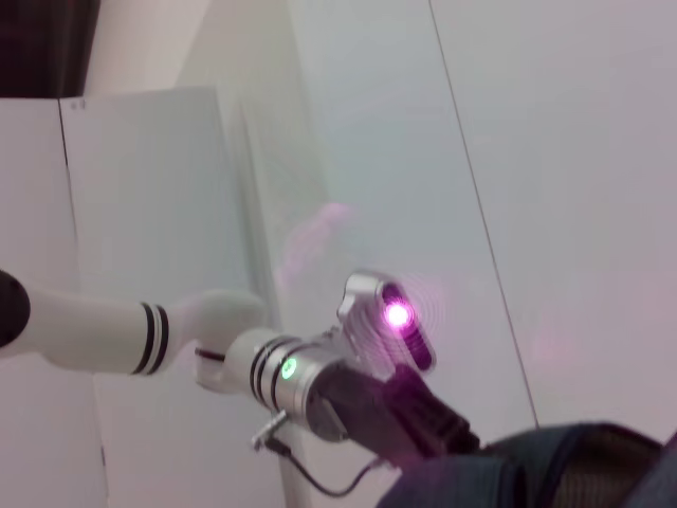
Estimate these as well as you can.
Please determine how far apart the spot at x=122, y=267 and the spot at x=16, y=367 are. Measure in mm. Best guess: 296 mm.
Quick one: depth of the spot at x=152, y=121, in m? 1.548 m.
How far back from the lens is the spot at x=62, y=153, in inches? Close to 58.5 in.
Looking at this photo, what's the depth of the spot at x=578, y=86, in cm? Depth: 67.6 cm.
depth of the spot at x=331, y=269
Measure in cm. Roughly 118.4 cm.
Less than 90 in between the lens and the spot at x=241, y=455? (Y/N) Y
